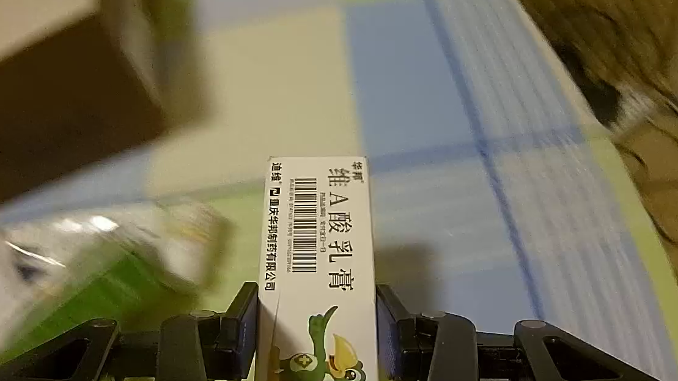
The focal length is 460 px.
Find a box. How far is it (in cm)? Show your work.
Location: (318, 334)
Opposite edges: (259, 290), (374, 288)
Size in the image = √((374 − 259)² + (290 − 288)²) = 115 px
Actual size ≈ 3.3 cm
Distance from the camera = focal length × actual size ÷ size in the image = 460 × 3.3 ÷ 115 = 13.2 cm
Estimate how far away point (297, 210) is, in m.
0.144
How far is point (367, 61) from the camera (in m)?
0.330
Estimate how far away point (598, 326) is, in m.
0.195
